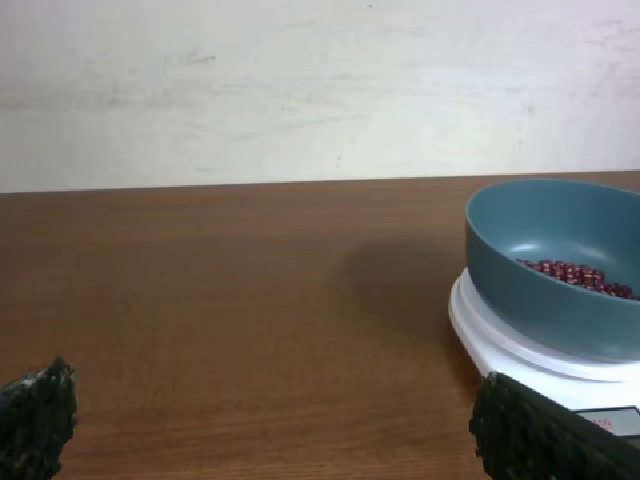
1. Please estimate the fingertips' distance from the bowl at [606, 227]. Report lengths in centimeters. Digits only.
37.2
